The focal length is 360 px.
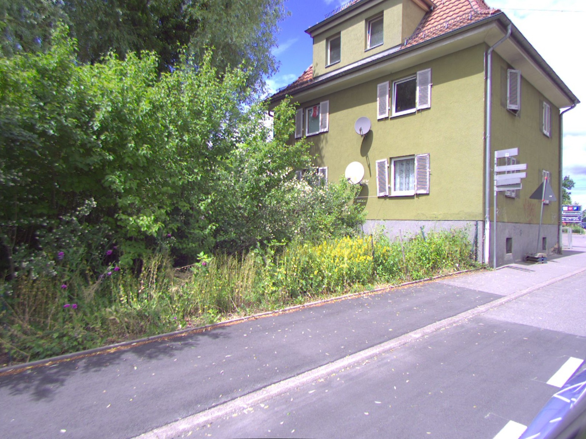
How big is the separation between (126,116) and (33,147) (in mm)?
1237

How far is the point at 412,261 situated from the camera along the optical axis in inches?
357

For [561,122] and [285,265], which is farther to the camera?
[561,122]

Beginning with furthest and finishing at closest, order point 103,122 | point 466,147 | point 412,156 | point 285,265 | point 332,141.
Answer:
point 332,141
point 412,156
point 466,147
point 285,265
point 103,122

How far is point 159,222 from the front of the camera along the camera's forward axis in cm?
514

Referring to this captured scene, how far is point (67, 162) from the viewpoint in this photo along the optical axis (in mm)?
4640

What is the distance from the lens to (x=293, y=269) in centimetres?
650

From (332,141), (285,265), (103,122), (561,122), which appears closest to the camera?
(103,122)

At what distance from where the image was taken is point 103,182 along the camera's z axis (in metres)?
4.99

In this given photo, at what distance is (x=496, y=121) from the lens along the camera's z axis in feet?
37.6

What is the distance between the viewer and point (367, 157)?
1399 cm

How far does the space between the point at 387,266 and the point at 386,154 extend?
6260 mm

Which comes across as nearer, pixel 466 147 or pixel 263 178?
pixel 263 178

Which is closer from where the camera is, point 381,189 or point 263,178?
point 263,178

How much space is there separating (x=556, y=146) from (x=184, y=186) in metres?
17.0

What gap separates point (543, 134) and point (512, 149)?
378 centimetres

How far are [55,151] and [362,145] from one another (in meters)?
11.1

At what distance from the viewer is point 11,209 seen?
15.4ft

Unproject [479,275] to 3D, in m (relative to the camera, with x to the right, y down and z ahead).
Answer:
(4.69, 1.36, 9.49)

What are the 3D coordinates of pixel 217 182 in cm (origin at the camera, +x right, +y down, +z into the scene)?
(-149, -71, 700)

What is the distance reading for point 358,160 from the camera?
14.1 metres

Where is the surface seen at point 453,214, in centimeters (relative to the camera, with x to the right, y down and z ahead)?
(499, -15, 1160)

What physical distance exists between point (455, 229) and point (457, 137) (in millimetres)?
2908
